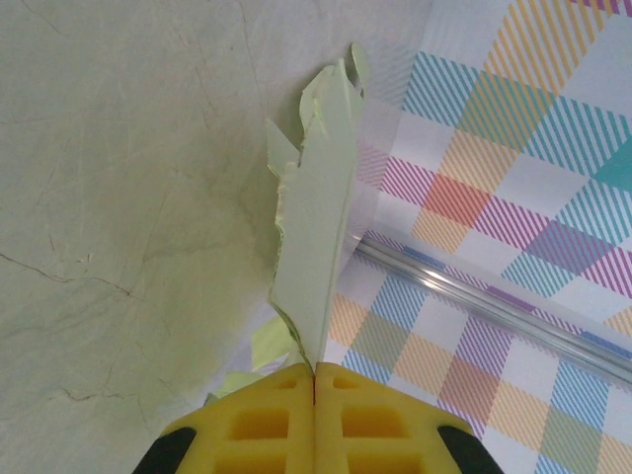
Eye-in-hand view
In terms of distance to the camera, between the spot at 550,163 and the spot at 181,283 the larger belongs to the spot at 550,163.
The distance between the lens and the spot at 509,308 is 75 centimetres.
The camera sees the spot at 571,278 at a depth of 62 centimetres.
